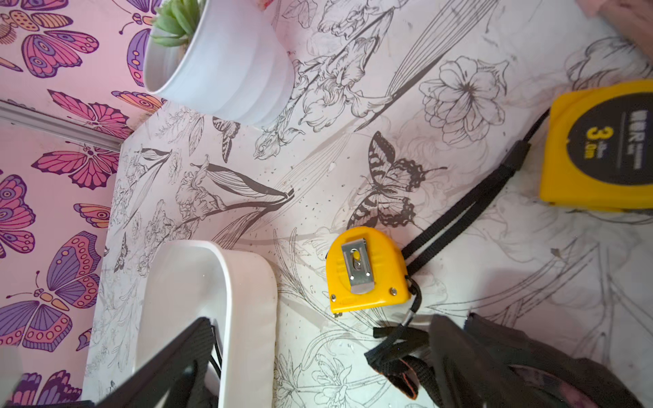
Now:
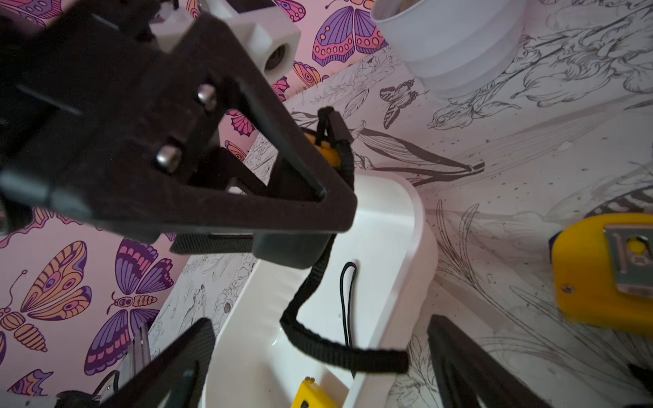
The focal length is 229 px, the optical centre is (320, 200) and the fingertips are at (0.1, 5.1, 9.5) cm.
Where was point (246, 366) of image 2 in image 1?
out of view
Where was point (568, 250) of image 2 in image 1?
[331, 266]
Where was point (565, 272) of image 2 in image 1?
[331, 285]
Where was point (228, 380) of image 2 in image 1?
out of view
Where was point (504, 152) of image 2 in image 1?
[302, 177]
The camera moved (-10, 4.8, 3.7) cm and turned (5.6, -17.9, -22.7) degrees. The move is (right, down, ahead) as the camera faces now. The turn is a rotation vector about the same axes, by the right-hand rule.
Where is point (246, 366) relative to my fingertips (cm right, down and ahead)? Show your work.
Same point in image 1: out of view, so can't triangulate
Depth: about 24.3 cm
Right of the camera: about -7.8 cm
Down from the camera: about 16.5 cm
Offset = (right, down, depth) - fingertips = (-7.8, 16.5, 24.3) - (0.1, 5.1, 9.5) = (-7.9, 11.4, 14.8) cm
Would closing now pinch that exact spot? no
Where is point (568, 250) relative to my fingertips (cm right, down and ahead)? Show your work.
Same point in image 1: (331, 266)
Lens distortion: small
Without the rotation = (331, 266) rotated by (-5.6, 17.9, 22.7) degrees = (372, 308)
Parallax in x = 372 - 568 = -196 px
Pixels from centre = 372 - 320 = 52 px
Depth = (focal length * move right - pixels from centre * move ahead) / parallax = (229 * (-10) - 52 * 3.7) / (-196) = (-2290 - 192.4) / (-196) = -2482.4 / (-196) = 12.7 cm
Right of the camera: about 13.8 cm
Down from the camera: about 2.6 cm
Offset = (right, down, depth) - fingertips = (13.8, 2.6, 12.7) - (0.1, 5.1, 9.5) = (13.7, -2.5, 3.2) cm
Would closing now pinch that exact spot? no
